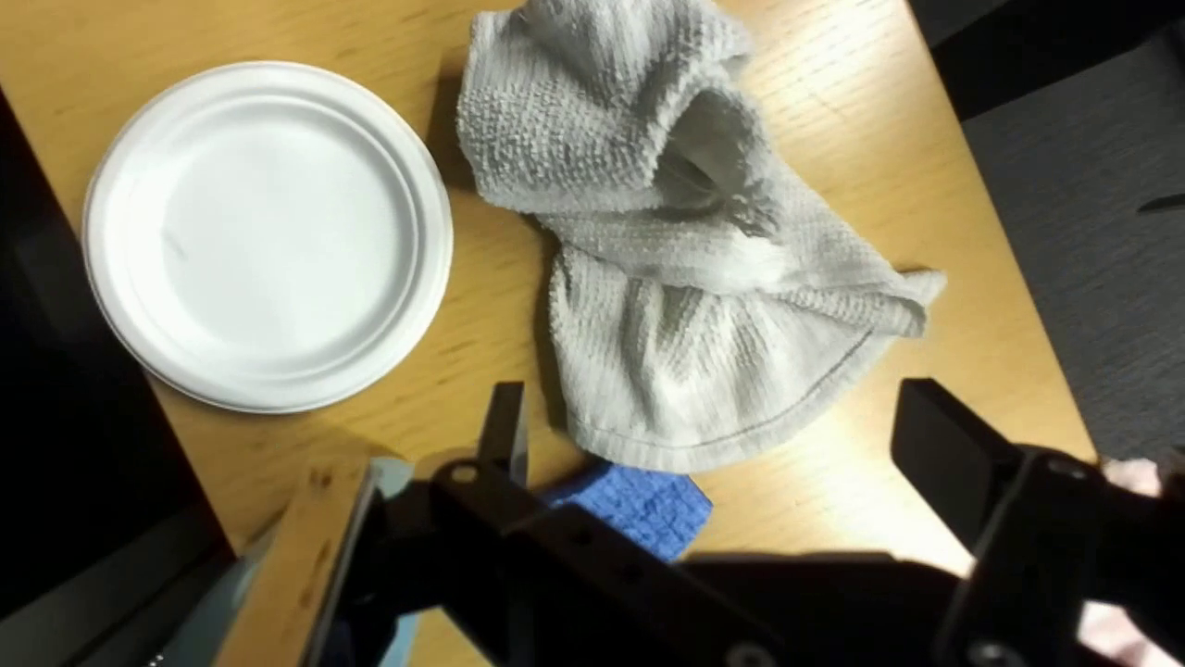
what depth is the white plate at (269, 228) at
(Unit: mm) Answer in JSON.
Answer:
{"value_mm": 342}
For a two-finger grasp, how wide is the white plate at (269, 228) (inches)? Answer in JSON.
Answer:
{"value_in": 6.7}
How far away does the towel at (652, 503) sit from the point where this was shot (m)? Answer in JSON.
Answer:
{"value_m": 0.370}
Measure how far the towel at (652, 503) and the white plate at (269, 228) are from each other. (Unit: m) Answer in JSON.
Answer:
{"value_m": 0.245}
